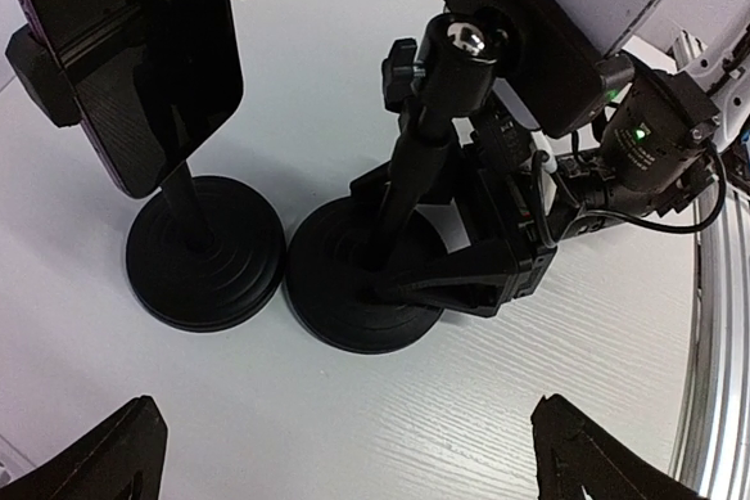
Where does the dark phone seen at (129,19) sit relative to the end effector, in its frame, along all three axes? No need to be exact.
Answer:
Left 7 cm, up 9 cm and forward 6 cm.
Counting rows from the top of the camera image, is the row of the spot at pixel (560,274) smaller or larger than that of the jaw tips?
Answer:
Smaller.
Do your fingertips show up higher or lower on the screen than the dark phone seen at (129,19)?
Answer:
Lower.
